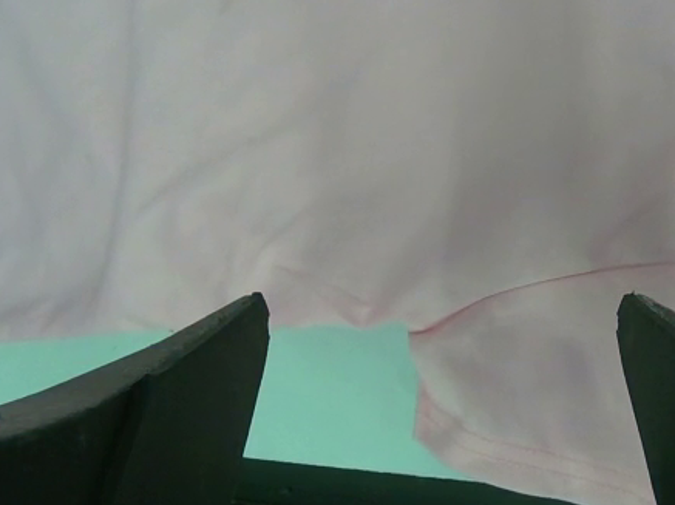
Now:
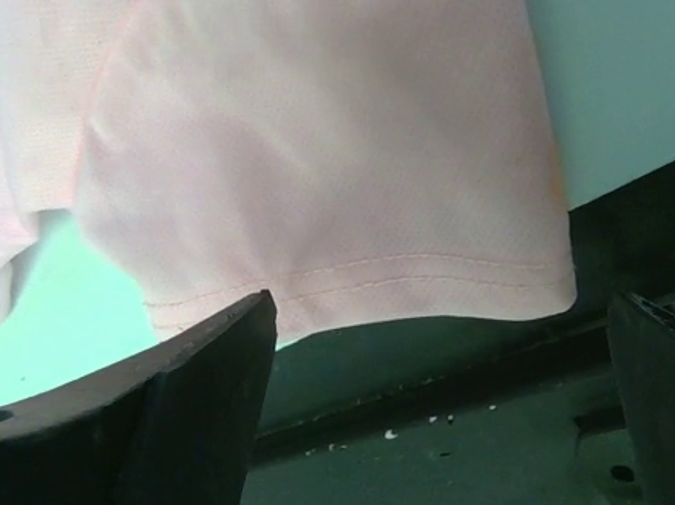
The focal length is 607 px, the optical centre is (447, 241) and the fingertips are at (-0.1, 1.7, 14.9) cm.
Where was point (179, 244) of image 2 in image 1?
[511, 406]
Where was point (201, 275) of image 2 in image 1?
[518, 434]
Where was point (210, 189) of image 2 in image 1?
[546, 380]
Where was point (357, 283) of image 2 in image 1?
[602, 483]
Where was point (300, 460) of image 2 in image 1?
out of view
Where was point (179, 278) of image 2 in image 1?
[501, 427]
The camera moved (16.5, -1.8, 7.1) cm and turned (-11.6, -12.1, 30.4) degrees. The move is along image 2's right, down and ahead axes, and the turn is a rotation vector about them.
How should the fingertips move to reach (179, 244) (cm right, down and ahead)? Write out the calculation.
In image 1: (511, 406)
Lens distortion: small
With the camera's turn undone = (511, 406) rotated by (11.6, 12.1, -30.4) degrees = (683, 200)
Shift in x = 683 − 179 = 504 px
Pixels from centre = 683 − 447 = 236 px
Depth = (focal length × move right − pixels from centre × move ahead) / shift = (607 × 16.5 − 236 × 7.1) / 504 = (10015.5 − 1675.6) / 504 = 8339.9 / 504 = 16.5 cm
Right of the camera = (x − centre x) × depth / focal length = (179 − 447) × 16.5 / 607 = -7.3 cm
Down from the camera = (y − centre y) × depth / focal length = (244 − 241) × 16.5 / 607 = 0.1 cm
Offset = (right, down, depth) − fingertips = (-7.3, 0.1, 16.5) − (-0.1, 1.7, 14.9) = (-7.2, -1.6, 1.6) cm
Would the fingertips close on that exact spot? no
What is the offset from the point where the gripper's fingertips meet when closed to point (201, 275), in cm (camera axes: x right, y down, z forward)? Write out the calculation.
In image 1: (518, 434)
Lens distortion: small
With the camera's turn undone = (518, 434) rotated by (11.6, 12.1, -30.4) degrees = (703, 221)
Shift in x = 703 − 201 = 502 px
Pixels from centre = 703 − 447 = 256 px
Depth = (focal length × move right − pixels from centre × move ahead) / shift = (607 × 16.5 − 256 × 7.1) / 502 = (10015.5 − 1817.6) / 502 = 8197.9 / 502 = 16.3 cm
Right of the camera = (x − centre x) × depth / focal length = (201 − 447) × 16.3 / 607 = -6.6 cm
Down from the camera = (y − centre y) × depth / focal length = (275 − 241) × 16.3 / 607 = 0.9 cm
Offset = (right, down, depth) − fingertips = (-6.6, 0.9, 16.3) − (-0.1, 1.7, 14.9) = (-6.5, -0.8, 1.4) cm
Would the fingertips close on that exact spot? no
